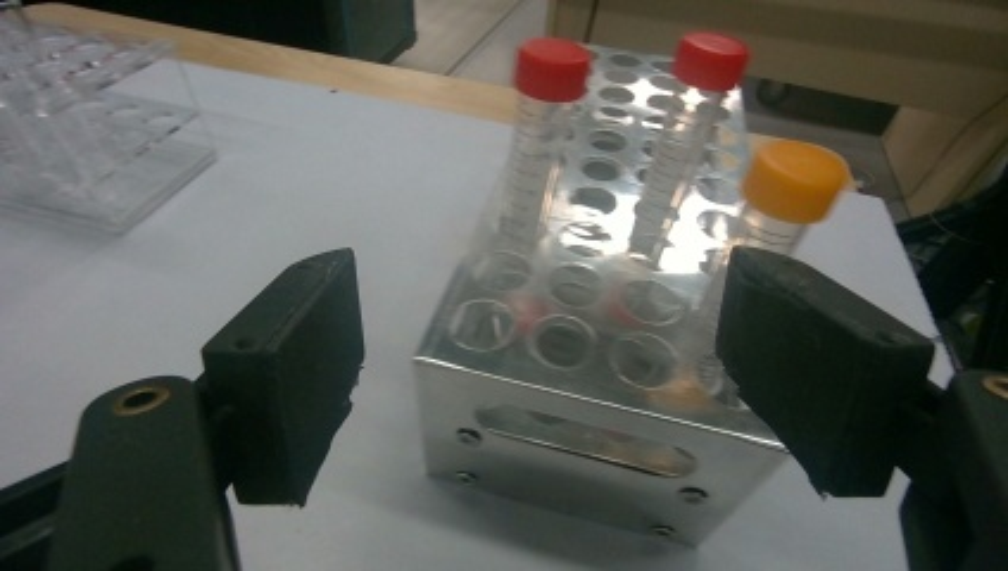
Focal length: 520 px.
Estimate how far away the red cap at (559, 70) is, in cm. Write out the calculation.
Real size ≈ 1.9 cm
Opposite edges: (516, 64), (586, 75)
Size in the image = √((586 − 516)² + (75 − 64)²) = 71 px
Depth = focal length × real size / size in the image = 520 × 1.9 / 71 = 13.9 cm
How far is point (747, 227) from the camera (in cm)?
13.0
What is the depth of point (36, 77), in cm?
24.4
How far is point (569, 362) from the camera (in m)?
0.144
